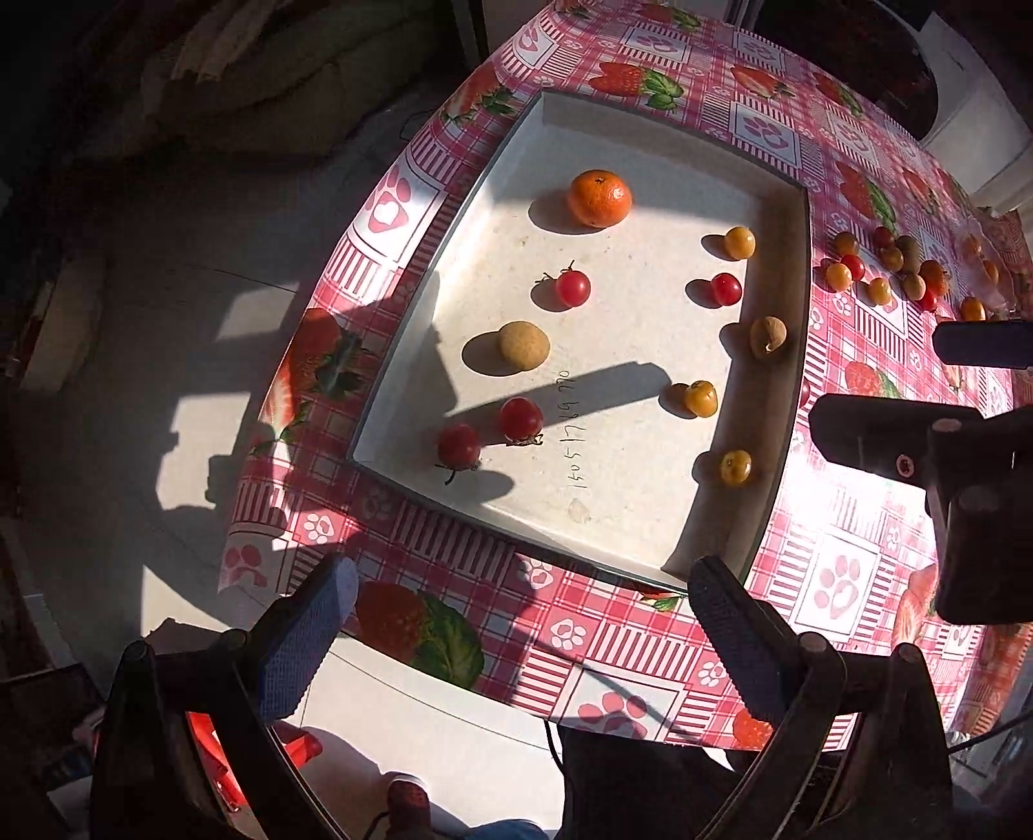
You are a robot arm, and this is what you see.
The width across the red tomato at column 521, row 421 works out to 2.2 cm.
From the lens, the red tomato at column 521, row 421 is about 20.0 cm away.
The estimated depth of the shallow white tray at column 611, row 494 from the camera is 21.1 cm.
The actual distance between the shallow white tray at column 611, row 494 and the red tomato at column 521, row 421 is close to 6.3 cm.
